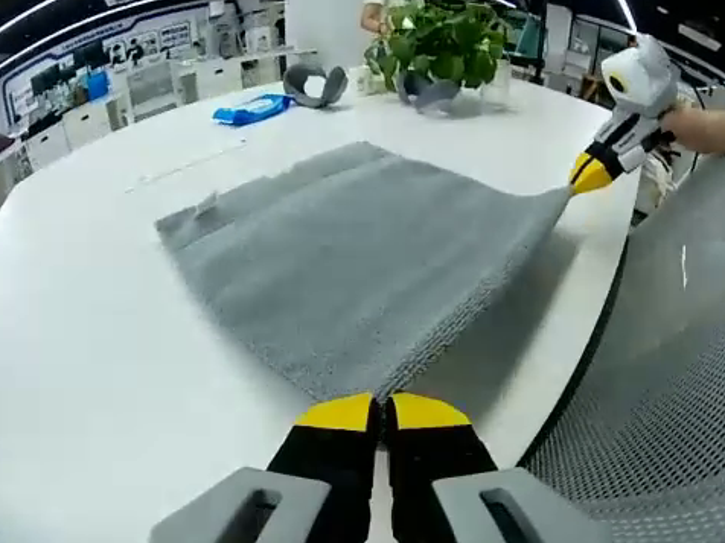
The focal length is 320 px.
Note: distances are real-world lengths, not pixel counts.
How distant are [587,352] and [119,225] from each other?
1.766 ft

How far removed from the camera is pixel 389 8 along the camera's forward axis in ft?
4.28

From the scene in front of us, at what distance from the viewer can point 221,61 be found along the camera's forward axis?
212.6 centimetres

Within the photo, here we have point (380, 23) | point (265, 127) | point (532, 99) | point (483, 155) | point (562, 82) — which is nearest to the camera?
point (483, 155)

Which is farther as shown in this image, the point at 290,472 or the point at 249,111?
the point at 249,111

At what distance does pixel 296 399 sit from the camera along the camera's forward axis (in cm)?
19.0

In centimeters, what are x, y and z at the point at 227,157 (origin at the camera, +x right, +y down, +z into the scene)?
(-22.6, -18.3, 47.6)

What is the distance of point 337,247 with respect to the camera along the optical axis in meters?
0.28

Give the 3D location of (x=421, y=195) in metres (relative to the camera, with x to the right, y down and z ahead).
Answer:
(0.065, -0.085, 0.351)

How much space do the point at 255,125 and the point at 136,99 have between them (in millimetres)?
2234

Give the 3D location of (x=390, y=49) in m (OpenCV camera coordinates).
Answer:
(0.060, -0.566, 0.682)

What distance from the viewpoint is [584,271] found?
0.28 m

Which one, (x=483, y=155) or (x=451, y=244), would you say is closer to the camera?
(x=451, y=244)

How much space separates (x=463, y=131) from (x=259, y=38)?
11.400 ft

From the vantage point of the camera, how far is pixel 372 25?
1.40 meters

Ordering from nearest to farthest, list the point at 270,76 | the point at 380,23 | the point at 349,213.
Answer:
the point at 349,213, the point at 380,23, the point at 270,76

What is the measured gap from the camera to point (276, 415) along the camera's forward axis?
18.2 centimetres

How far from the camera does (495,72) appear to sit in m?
0.69

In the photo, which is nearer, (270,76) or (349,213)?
(349,213)

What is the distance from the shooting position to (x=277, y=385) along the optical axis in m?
0.20

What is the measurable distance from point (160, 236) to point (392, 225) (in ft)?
0.85

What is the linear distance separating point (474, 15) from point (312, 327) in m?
0.82

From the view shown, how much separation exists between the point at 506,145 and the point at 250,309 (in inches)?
21.37
